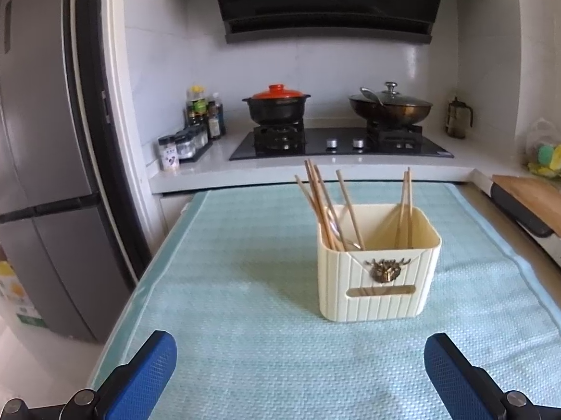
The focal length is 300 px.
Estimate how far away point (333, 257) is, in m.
0.359
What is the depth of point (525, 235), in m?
0.582
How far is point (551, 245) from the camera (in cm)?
47.7
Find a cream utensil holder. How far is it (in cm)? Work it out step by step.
Pixel: (355, 288)
Opposite edges: (317, 263), (436, 261)
Apparent size = sqrt((436 - 317)^2 + (263 - 261)^2) = 119 px
Actual size ≈ 15.7 cm
Depth = focal length * actual size / apparent size = 300 * 15.7 / 119 = 39.6 cm
